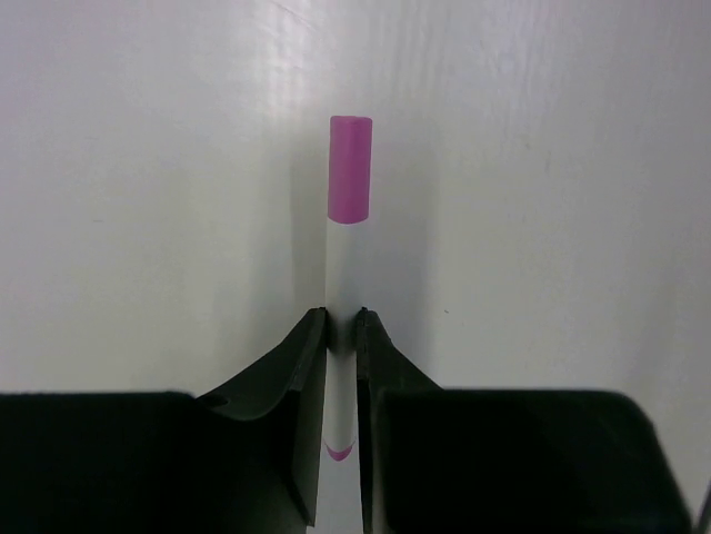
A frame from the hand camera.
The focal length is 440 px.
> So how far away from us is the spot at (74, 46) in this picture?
about 5 inches
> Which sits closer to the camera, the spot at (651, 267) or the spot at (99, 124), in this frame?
the spot at (99, 124)
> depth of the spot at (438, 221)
about 7 inches
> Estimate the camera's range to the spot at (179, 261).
about 6 inches
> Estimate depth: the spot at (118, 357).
about 7 inches
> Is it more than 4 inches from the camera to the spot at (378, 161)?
yes
